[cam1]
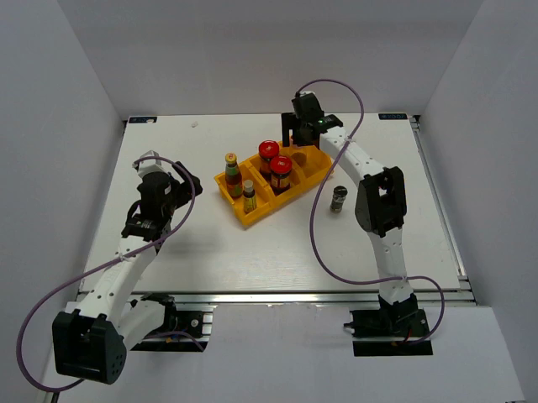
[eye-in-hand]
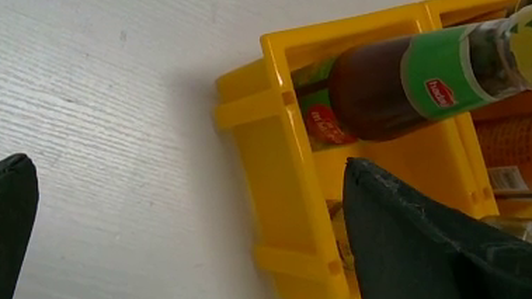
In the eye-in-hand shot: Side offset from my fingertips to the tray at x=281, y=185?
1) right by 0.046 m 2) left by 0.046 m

1)

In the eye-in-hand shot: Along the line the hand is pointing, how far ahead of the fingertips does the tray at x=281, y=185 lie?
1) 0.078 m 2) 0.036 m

1)

